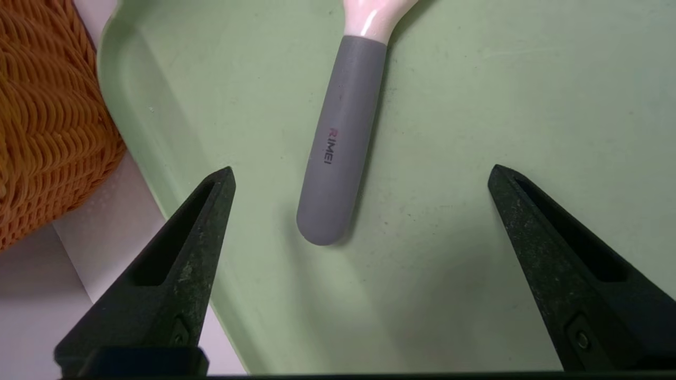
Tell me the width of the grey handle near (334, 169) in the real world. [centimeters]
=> Around 2.1 cm.
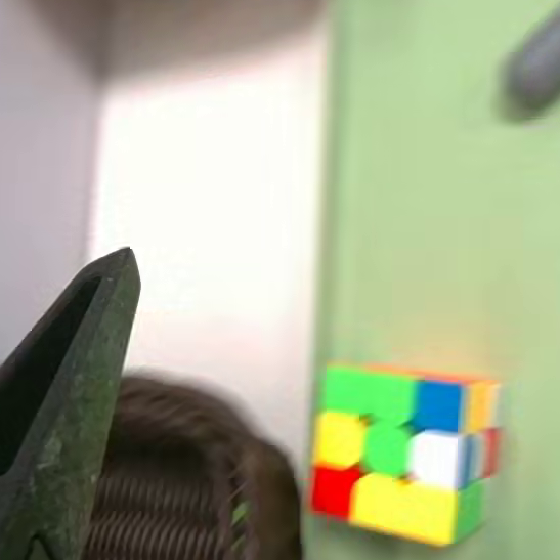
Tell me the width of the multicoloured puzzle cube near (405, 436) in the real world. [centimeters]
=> Around 7.3 cm.
